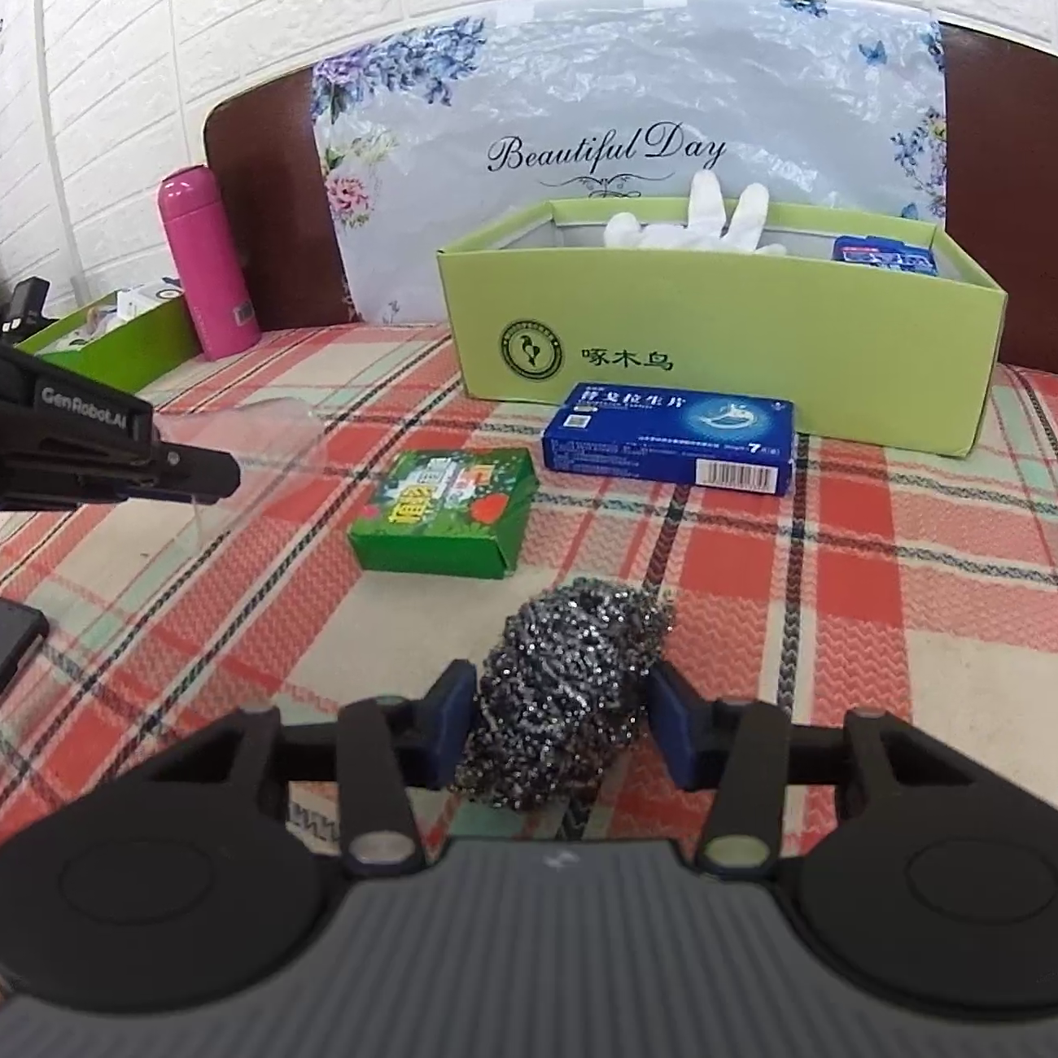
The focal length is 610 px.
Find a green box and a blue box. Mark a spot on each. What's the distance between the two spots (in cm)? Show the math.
Green box: at (884, 358), depth ≈ 23.7 cm
Blue box: at (622, 431), depth ≈ 26.0 cm
Difference in the image plane ≈ 12.3 cm
Depth difference = 26.0 - 23.7 = 2.3 cm
Straight-line distance = sqrt(difference in the image plane^2 + depth difference^2) = sqrt(12.3^2 + 2.3^2) = 12.5 cm
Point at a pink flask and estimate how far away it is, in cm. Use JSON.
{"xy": [192, 211], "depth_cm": 42.4}
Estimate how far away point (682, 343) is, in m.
0.272
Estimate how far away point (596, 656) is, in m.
0.133
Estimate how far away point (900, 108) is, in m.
0.274
